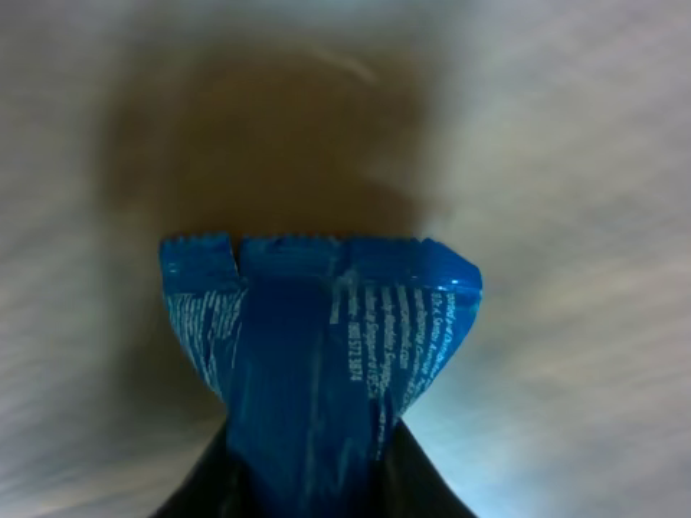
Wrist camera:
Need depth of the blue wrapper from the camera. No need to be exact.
8 cm
